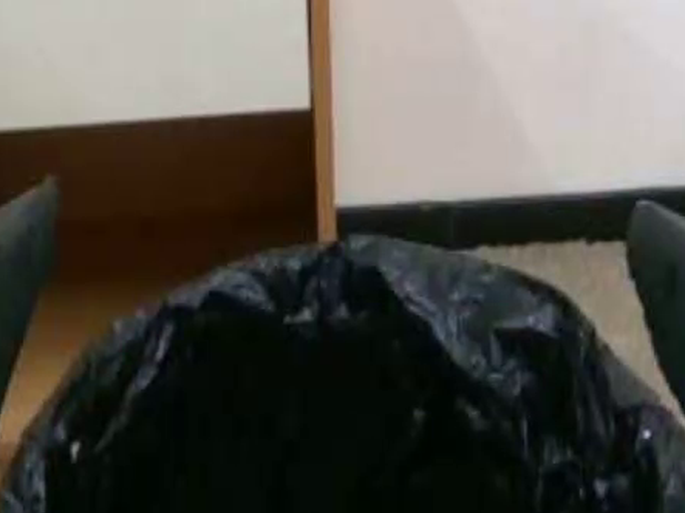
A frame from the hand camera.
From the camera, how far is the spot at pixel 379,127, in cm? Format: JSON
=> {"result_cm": 86.8}
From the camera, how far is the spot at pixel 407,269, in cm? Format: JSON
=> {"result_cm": 38.5}
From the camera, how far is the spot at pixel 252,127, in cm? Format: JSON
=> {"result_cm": 83.4}
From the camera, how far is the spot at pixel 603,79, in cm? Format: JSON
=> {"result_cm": 86.1}
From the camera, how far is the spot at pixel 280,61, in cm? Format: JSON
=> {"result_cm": 49.1}
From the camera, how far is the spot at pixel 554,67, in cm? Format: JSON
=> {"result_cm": 85.4}
